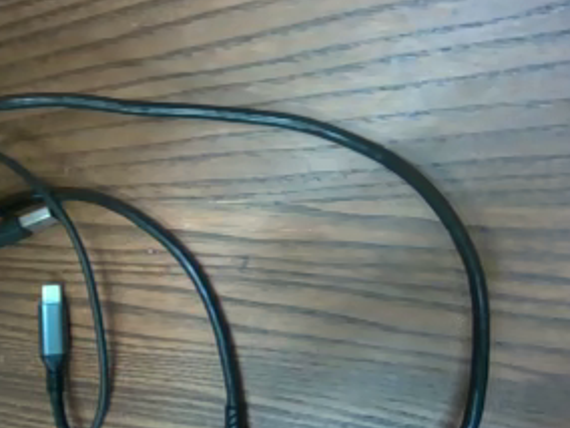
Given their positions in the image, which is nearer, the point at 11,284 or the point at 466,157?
the point at 466,157

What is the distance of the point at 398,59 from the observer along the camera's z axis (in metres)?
0.216

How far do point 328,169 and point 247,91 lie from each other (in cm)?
3.9

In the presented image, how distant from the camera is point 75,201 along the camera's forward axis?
0.246 metres

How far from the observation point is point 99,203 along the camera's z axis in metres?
0.242

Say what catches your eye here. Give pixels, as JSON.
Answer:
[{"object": "tangled cables", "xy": [472, 306]}]

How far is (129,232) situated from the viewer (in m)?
0.242

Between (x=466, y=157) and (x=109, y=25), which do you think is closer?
(x=466, y=157)

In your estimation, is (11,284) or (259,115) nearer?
(259,115)

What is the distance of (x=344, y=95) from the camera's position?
220 millimetres

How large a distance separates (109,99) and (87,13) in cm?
3.4

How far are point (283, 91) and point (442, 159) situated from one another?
2.20 inches

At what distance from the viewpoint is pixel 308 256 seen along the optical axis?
22.7 centimetres

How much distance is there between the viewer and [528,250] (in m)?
0.212

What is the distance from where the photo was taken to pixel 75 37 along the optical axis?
24.1 cm

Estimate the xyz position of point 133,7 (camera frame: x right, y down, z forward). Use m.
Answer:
(-0.055, -0.075, 0.234)

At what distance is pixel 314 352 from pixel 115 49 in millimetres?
131

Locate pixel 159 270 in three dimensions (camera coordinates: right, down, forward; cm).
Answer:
(-4.7, 2.1, 24.0)
